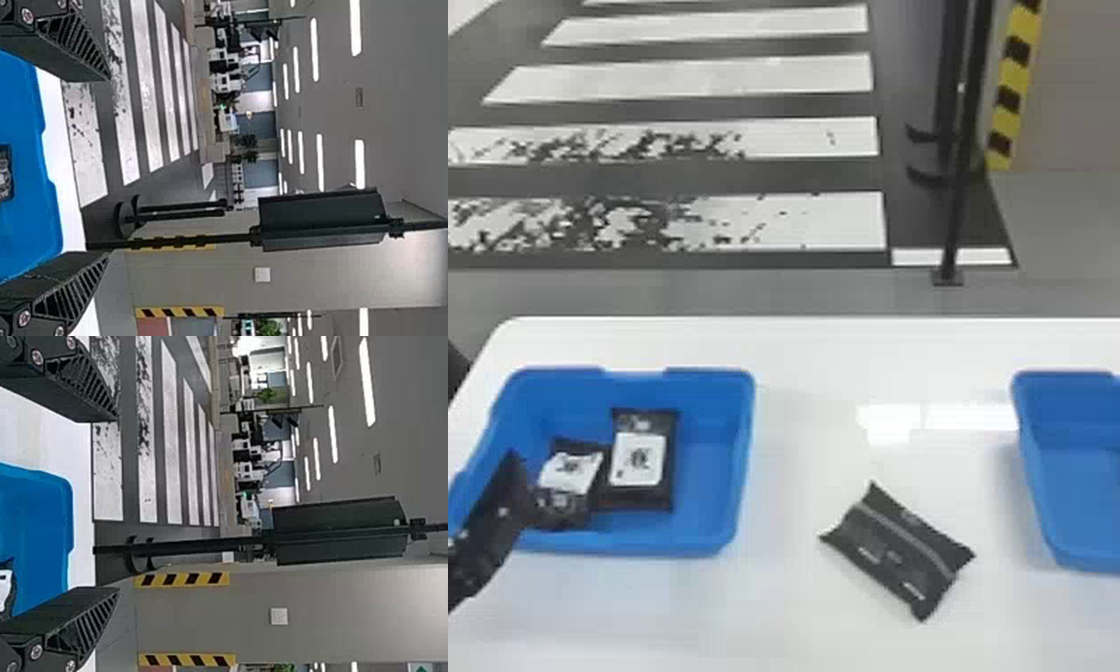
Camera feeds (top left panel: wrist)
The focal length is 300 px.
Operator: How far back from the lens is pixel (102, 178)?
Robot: 91.5 in.
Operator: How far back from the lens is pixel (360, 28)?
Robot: 157.8 in.
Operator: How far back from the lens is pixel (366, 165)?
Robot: 161.8 in.
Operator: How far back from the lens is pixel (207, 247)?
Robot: 100.5 in.
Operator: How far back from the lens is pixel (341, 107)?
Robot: 197.9 in.
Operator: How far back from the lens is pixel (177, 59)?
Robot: 203.4 in.
